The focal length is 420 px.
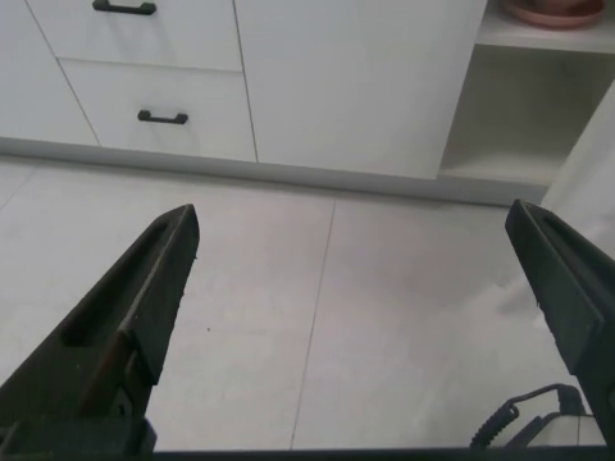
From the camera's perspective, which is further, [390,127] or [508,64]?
[508,64]

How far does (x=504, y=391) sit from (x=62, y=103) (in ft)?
3.377

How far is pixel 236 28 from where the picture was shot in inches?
27.87

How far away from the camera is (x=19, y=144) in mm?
1068

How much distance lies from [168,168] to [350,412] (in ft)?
2.361

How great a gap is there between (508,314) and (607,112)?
0.406m

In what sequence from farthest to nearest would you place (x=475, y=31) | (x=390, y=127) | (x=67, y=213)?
(x=67, y=213)
(x=390, y=127)
(x=475, y=31)

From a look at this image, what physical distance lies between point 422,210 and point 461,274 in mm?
187

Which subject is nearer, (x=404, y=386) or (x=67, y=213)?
(x=404, y=386)

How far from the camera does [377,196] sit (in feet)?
3.277

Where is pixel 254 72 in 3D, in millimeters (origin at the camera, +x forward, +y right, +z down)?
(763, -95, -285)

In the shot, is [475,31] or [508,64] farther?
[508,64]

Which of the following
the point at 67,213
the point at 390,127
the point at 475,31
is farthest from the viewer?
the point at 67,213

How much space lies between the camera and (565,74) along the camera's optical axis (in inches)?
43.04

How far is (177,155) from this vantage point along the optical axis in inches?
39.64

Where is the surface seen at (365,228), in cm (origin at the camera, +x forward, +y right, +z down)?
(94.1, 13.1, -0.4)

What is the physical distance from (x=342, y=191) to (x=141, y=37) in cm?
52.3

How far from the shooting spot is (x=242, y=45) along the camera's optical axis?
729 mm

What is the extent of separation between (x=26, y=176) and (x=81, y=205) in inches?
7.82

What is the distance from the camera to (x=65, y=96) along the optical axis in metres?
0.881

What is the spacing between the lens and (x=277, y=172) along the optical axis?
100.3cm

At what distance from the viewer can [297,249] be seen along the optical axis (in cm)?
90.5

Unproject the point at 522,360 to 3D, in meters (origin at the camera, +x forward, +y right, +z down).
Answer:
(0.734, 0.388, 0.235)
